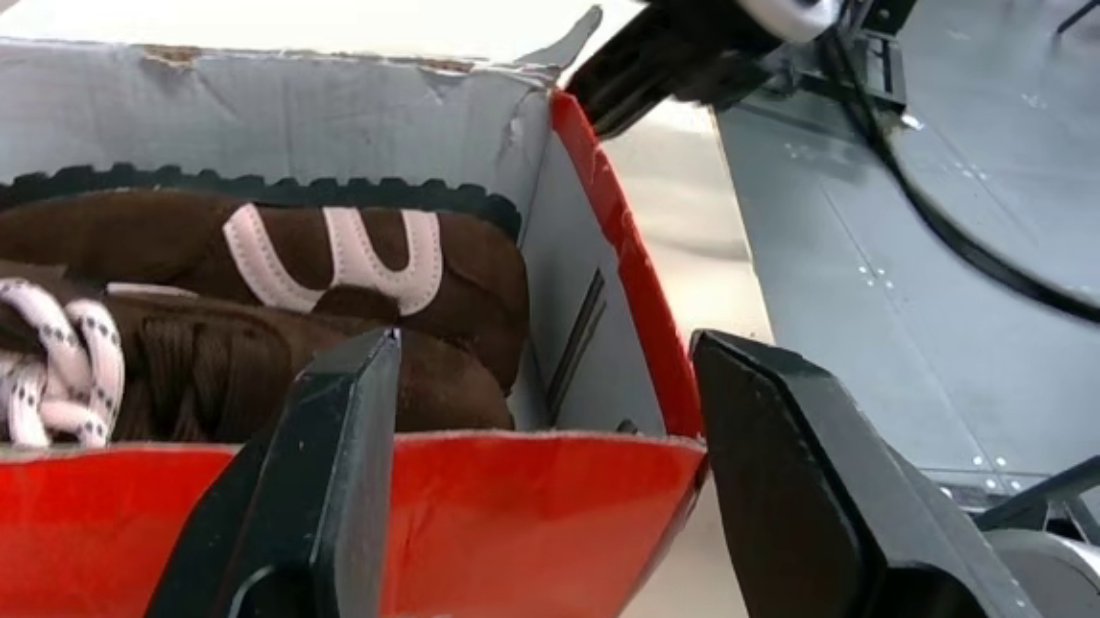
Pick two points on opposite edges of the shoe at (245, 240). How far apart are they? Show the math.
True span ≈ 13.0 cm
Edges: (68, 196), (526, 312)
Span in pixels = √((526 − 68)² + (312 − 196)²) = 472 px
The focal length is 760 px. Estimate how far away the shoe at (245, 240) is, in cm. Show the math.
Distance = focal length × true span ÷ span in pixels = 760 × 13.0 ÷ 472 = 20.9 cm
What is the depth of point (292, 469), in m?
0.068
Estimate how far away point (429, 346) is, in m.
0.194
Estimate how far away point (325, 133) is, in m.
0.231
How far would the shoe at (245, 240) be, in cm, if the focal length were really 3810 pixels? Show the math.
Distance = focal length × true span ÷ span in pixels = 3810 × 13.0 ÷ 472 = 104.9 cm
